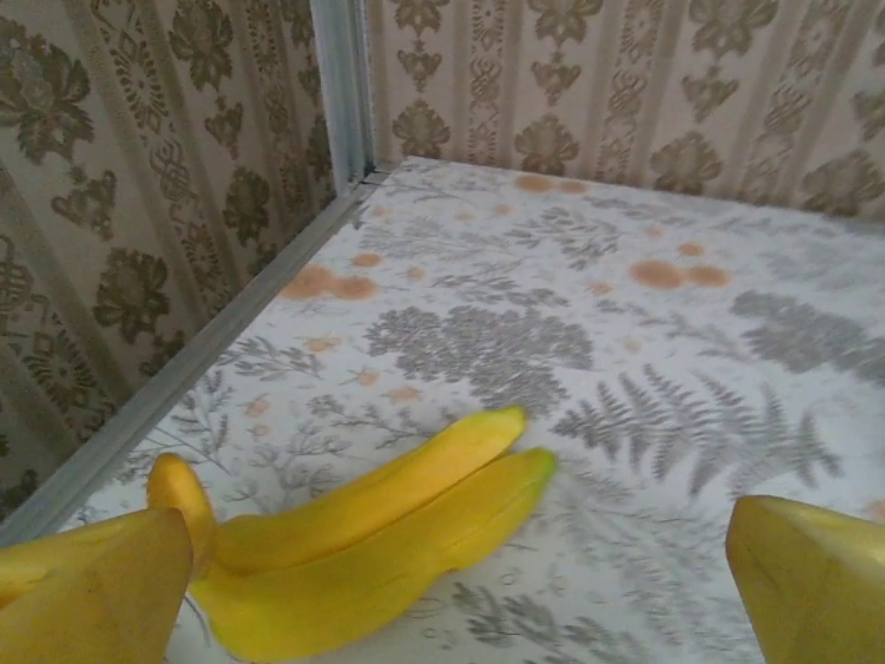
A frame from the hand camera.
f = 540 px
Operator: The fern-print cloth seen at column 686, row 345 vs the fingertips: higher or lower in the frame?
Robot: higher
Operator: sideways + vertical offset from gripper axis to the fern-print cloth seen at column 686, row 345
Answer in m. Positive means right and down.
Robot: 0.163, 0.098
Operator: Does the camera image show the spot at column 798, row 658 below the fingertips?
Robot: yes
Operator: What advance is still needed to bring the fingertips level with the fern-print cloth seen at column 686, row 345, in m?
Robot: 0.262
